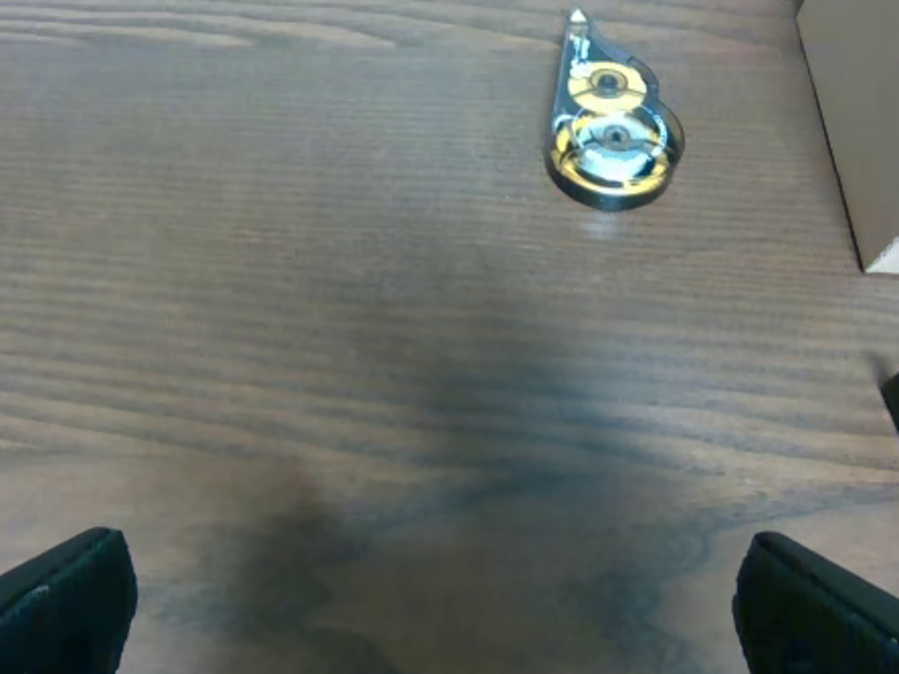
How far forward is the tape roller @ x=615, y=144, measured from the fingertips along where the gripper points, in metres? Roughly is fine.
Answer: 0.16 metres.
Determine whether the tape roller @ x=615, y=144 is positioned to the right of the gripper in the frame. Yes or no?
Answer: Yes.
